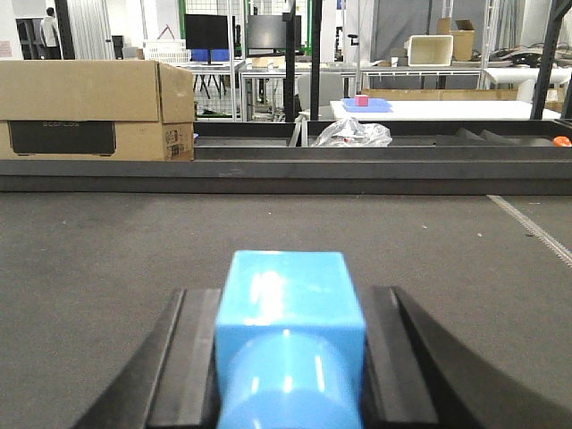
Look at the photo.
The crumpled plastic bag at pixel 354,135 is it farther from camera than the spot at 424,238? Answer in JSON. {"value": true}
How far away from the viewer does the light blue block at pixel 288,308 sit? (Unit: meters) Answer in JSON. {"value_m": 0.092}
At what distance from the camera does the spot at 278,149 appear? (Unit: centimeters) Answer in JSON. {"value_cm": 125.4}
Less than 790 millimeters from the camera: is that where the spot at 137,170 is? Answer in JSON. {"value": false}
